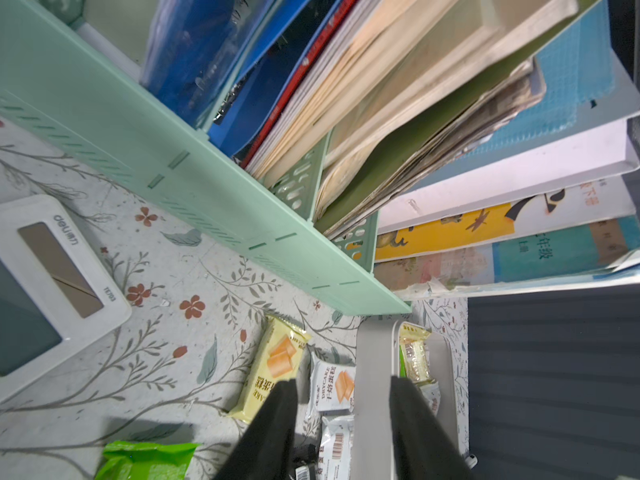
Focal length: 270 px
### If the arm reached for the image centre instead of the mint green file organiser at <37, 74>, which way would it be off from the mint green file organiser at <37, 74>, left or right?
right

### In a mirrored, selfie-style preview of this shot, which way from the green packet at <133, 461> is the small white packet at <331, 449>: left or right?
left

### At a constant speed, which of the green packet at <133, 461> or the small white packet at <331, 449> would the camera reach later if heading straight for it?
the small white packet

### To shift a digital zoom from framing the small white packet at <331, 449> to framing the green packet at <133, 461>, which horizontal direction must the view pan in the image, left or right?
left

